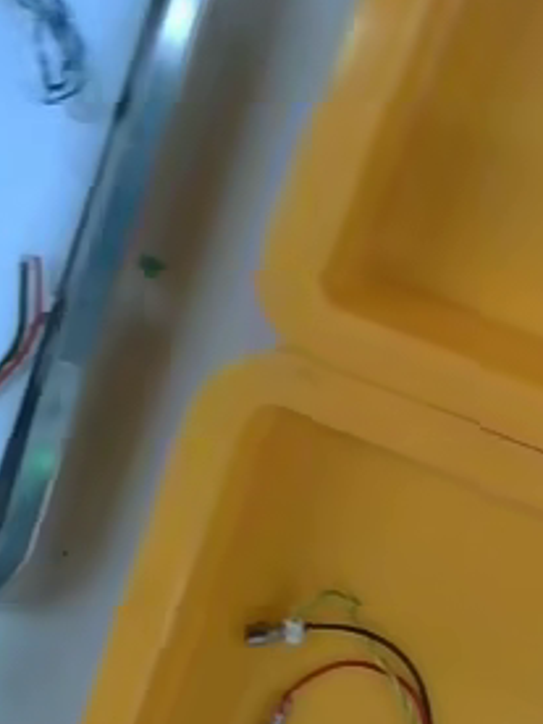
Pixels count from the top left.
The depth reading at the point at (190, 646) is 0.362 m.
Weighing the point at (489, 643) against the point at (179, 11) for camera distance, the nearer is the point at (179, 11).
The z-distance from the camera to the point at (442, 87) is 0.318 m.
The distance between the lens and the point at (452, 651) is 0.351 m.
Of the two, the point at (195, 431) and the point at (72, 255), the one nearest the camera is the point at (195, 431).
